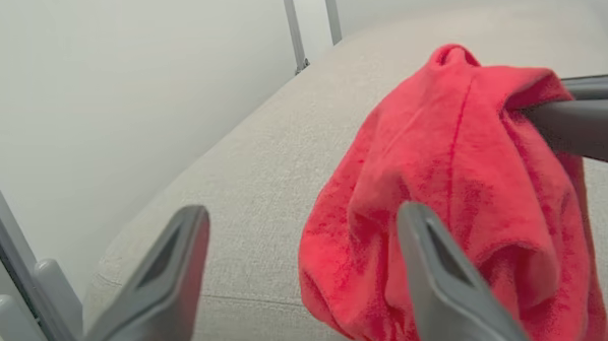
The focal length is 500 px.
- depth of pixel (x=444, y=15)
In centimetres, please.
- 102.7 cm
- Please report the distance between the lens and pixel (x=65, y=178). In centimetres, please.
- 76.5 cm
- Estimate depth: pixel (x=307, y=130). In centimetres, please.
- 59.1 cm
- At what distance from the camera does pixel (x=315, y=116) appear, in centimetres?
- 62.7 cm
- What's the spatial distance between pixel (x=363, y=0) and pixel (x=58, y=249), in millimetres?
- 993 mm
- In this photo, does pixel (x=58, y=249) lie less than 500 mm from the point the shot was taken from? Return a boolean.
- false
